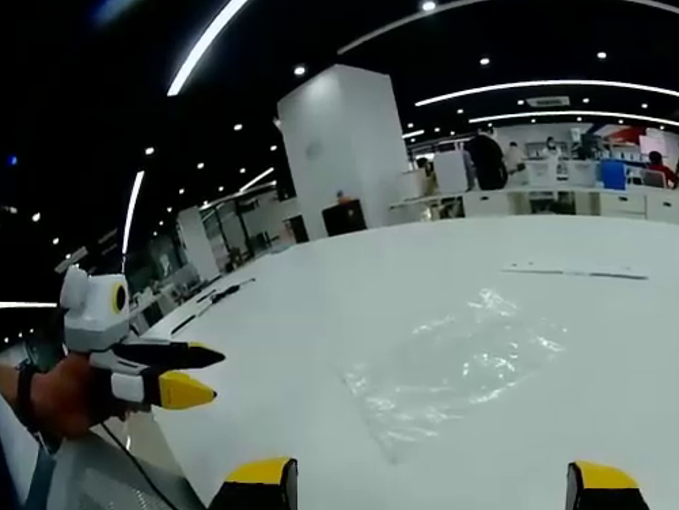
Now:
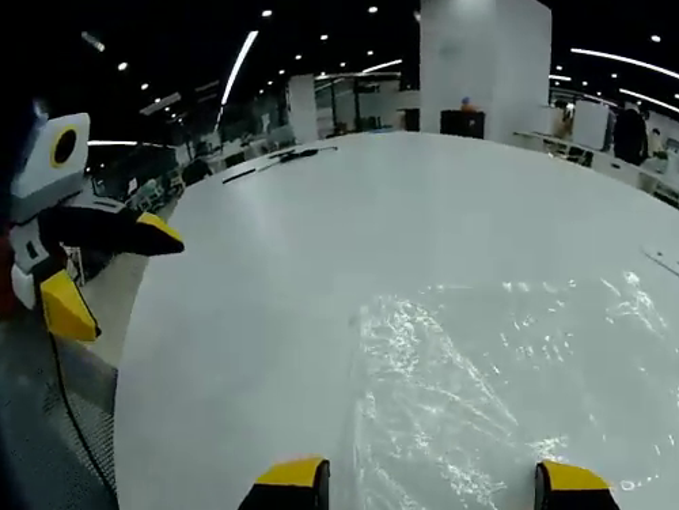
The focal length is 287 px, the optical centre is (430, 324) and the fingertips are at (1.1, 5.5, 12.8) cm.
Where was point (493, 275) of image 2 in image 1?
[406, 329]
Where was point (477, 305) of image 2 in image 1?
[403, 348]
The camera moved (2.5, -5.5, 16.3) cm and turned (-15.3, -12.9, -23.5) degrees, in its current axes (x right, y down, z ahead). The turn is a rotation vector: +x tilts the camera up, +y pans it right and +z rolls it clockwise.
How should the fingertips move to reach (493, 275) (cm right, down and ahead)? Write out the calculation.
Same point in image 1: (406, 329)
Lens distortion: too large to triangulate
Depth by eye: about 23.7 cm
Right of the camera = (x - centre x) * depth / focal length = (493 - 430) * 23.7 / 287 = 5.2 cm
Down from the camera = (y - centre y) * depth / focal length = (275 - 324) * 23.7 / 287 = -4.0 cm
From the fingertips = (right, down, depth) - fingertips = (5.2, -4.0, 23.7) - (1.1, 5.5, 12.8) = (4.1, -9.5, 10.9) cm
Between the fingers? no
